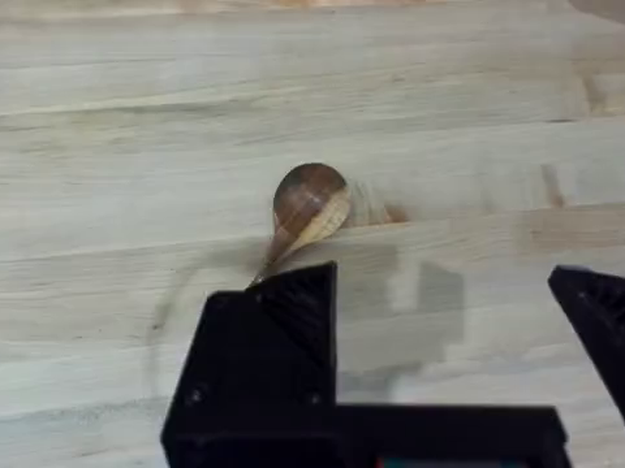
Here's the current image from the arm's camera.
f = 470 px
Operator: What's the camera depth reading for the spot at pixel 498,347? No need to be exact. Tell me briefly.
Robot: Seen from the camera, the spot at pixel 498,347 lies at a depth of 46 cm.
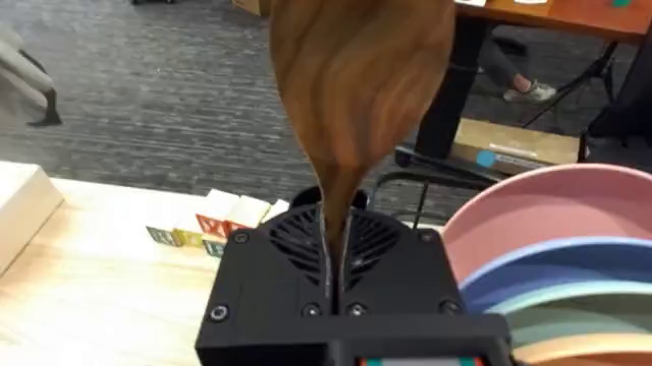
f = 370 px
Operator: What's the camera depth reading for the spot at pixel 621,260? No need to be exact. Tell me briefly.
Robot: Seen from the camera, the spot at pixel 621,260 lies at a depth of 20 cm.
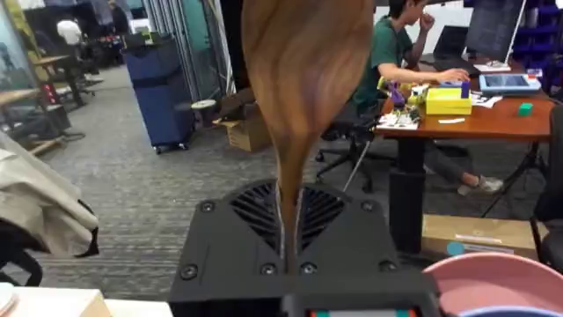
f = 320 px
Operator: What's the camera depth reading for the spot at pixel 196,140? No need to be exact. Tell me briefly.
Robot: Seen from the camera, the spot at pixel 196,140 lies at a depth of 364 cm.
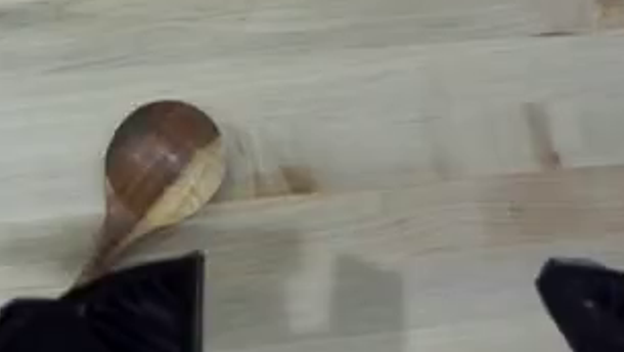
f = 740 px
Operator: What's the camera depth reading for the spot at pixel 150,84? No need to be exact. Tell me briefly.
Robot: Seen from the camera, the spot at pixel 150,84 lies at a depth of 47 cm.
